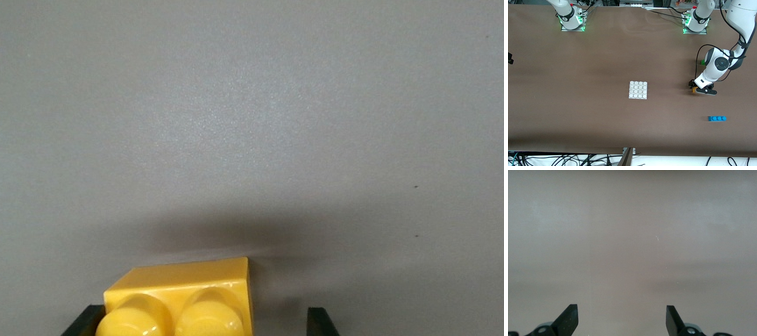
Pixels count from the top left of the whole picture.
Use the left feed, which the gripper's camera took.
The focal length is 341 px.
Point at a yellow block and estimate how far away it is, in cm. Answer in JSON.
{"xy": [184, 316], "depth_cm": 13.5}
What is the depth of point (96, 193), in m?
0.182
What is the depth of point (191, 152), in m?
0.179
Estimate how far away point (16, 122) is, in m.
0.183
